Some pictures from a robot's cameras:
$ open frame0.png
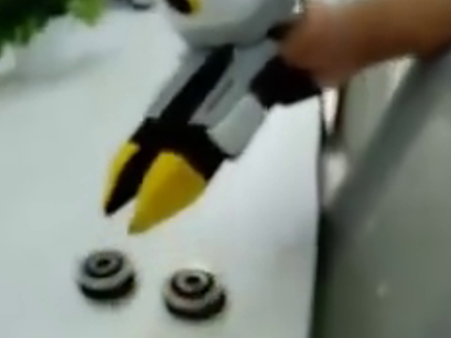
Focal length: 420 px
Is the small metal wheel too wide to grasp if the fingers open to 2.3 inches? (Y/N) N
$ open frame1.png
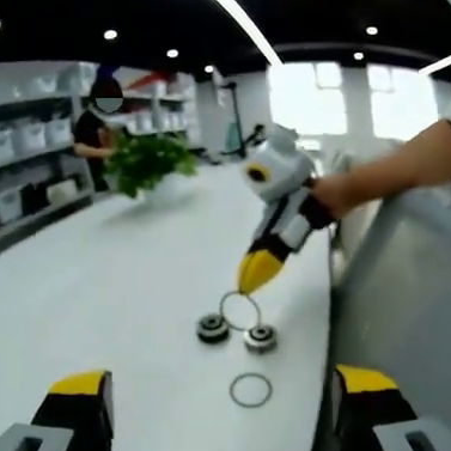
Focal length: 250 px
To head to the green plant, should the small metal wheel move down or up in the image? up
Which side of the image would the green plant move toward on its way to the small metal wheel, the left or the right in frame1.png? right
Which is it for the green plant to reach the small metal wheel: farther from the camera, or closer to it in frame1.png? closer
